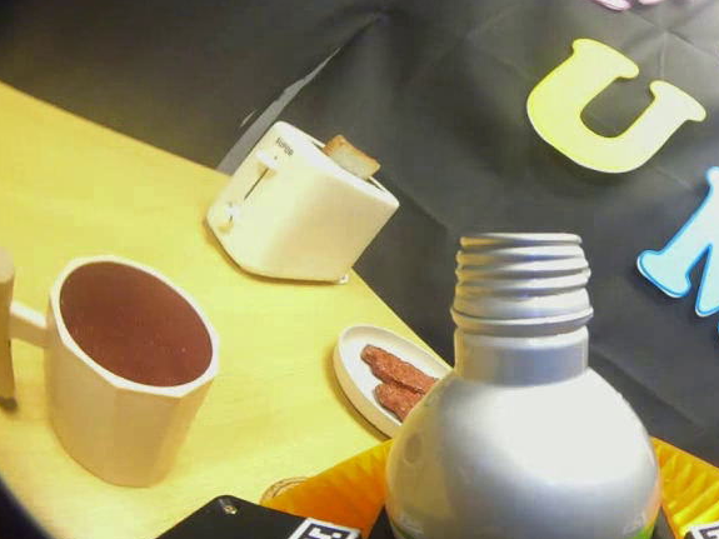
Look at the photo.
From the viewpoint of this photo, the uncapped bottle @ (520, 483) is 62 mm away.
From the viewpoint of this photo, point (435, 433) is 78 mm away.
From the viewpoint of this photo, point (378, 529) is 82 mm away.
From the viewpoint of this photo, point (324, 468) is 251 mm away.
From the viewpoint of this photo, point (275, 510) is 81 mm away.
